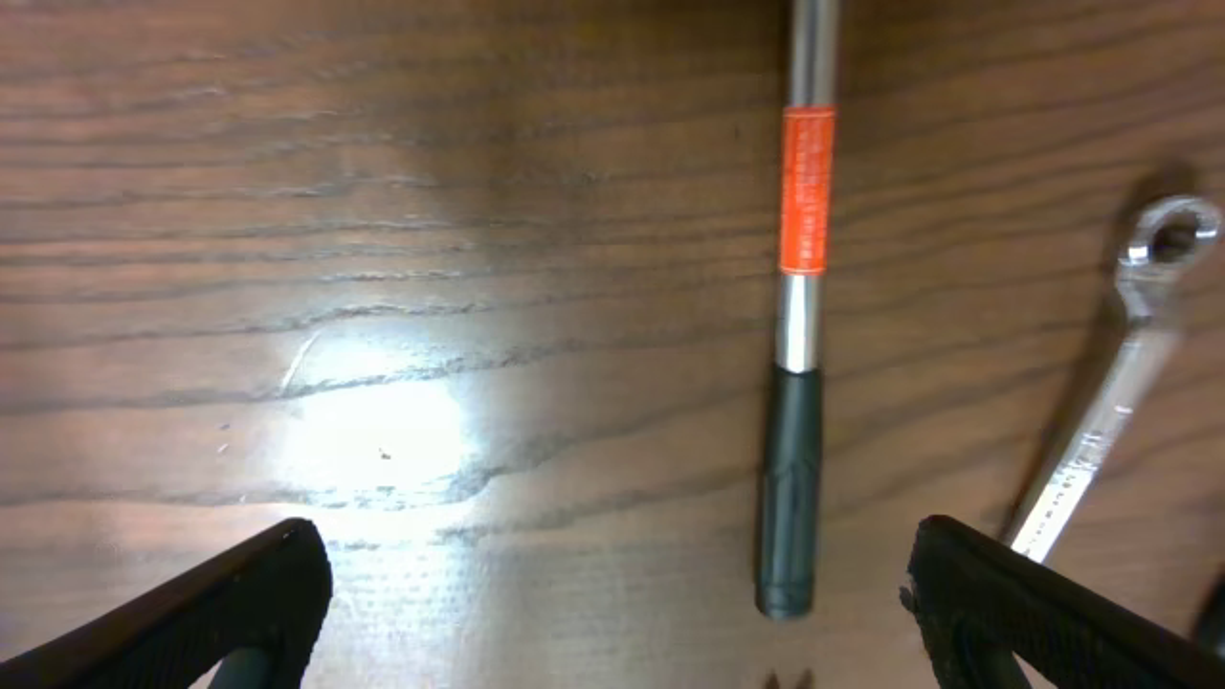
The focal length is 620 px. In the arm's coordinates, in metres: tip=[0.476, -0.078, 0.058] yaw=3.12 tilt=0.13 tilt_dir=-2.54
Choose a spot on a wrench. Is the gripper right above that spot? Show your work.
Wrench: at (1162, 249)
Going straight down, the gripper lands at: (579, 389)
Offset right in the image ≈ 0.141 m
Offset up in the image ≈ 0.035 m
Image right, in the arm's axes = (cos(yaw), sin(yaw)) = (cos(3.12), sin(3.12)) = (-1.000, 0.022)
Image up, in the arm's axes = (-sin(yaw), cos(yaw)) = (-0.022, -1.000)
Move = offset right · image right + offset up · image up = 0.141 · (-1.000, 0.022) + 0.035 · (-0.022, -1.000) = (-0.142, -0.032) m
New position = tip + move = (0.476, -0.078) + (-0.142, -0.032) = (0.334, -0.110) m
Distance to move = √((-0.142)² + (-0.032)²) = 0.146 m
Lined up (within 0.02 m)? 0.146 ≥ 0.02, so no
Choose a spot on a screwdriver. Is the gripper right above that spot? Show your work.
Screwdriver: at (793, 433)
Going straight down, the gripper lands at: (579, 389)
Offset right in the image ≈ 0.052 m
Offset up in the image ≈ -0.009 m
Image right, in the arm's axes = (cos(yaw), sin(yaw)) = (cos(3.12), sin(3.12)) = (-1.000, 0.022)
Image up, in the arm's axes = (-sin(yaw), cos(yaw)) = (-0.022, -1.000)
Move = offset right · image right + offset up · image up = 0.052 · (-1.000, 0.022) + (-0.009) · (-0.022, -1.000) = (-0.052, 0.010) m
New position = tip + move = (0.476, -0.078) + (-0.052, 0.010) = (0.424, -0.068) m
Distance to move = √((-0.052)² + 0.010²) = 0.053 m
Lined up (within 0.02 m)? 0.053 ≥ 0.02, so no
